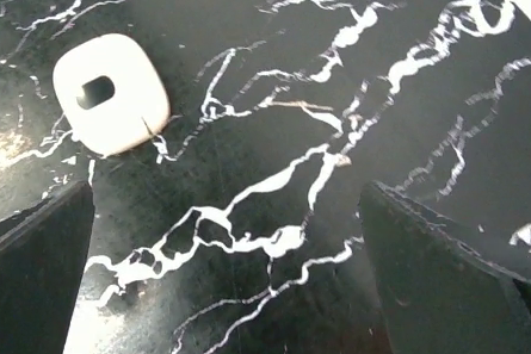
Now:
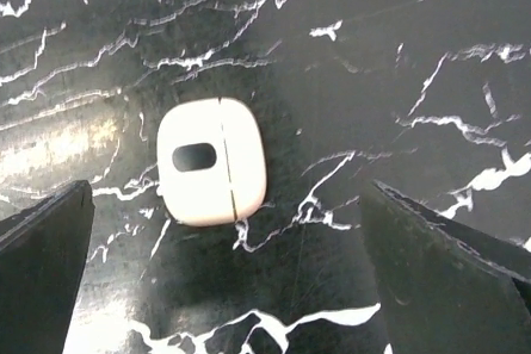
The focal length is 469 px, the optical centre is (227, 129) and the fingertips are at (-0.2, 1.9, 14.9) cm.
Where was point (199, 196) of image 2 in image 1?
[112, 126]
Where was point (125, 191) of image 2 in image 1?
[43, 148]
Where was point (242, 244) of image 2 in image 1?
[165, 157]
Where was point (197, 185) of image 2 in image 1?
[107, 116]
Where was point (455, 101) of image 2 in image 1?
out of view
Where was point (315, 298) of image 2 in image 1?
[241, 178]
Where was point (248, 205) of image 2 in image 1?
[159, 121]
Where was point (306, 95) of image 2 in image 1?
[177, 12]
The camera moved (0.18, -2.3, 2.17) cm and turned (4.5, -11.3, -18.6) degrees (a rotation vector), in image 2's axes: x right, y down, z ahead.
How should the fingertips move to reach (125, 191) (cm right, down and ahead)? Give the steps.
Same point in image 1: (43, 148)
Lens distortion: small
Without the rotation = (43, 148) rotated by (-4.5, 11.3, 18.6) degrees = (139, 140)
Disparity in y = 140 - 191 = -51 px
Pixels from centre = 140 - 129 = 11 px
Depth = (focal length * move down - pixels from centre * move ahead) / disparity = (469 * (-2.3) - 11 * 2.17) / (-51) = (-1078.7 - 23.87) / (-51) = -1102.57 / (-51) = 21.6 cm
Right of the camera = (x - centre x) * depth / focal length = (125 - 227) * 21.6 / 469 = -4.7 cm
Down from the camera = (y - centre y) * depth / focal length = (191 - 129) * 21.6 / 469 = 2.9 cm
From the fingertips = (right, down, depth) - fingertips = (-4.7, 2.9, 21.6) - (-0.2, 1.9, 14.9) = (-4.5, 1.0, 6.7) cm
Would the fingertips close on that exact spot? no
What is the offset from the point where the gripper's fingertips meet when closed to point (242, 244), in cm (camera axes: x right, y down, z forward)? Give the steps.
Same point in image 1: (165, 157)
Lens distortion: small
Without the rotation = (165, 157) rotated by (-4.5, 11.3, 18.6) degrees = (245, 187)
Disparity in y = 187 - 244 = -57 px
Pixels from centre = 187 - 129 = 58 px
Depth = (focal length * move down - pixels from centre * move ahead) / disparity = (469 * (-2.3) - 58 * 2.17) / (-57) = (-1078.7 - 125.86) / (-57) = -1204.56 / (-57) = 21.1 cm
Right of the camera = (x - centre x) * depth / focal length = (242 - 227) * 21.1 / 469 = 0.7 cm
Down from the camera = (y - centre y) * depth / focal length = (244 - 129) * 21.1 / 469 = 5.2 cm
From the fingertips = (right, down, depth) - fingertips = (0.7, 5.2, 21.1) - (-0.2, 1.9, 14.9) = (0.9, 3.3, 6.2) cm
Would the fingertips close on that exact spot? no
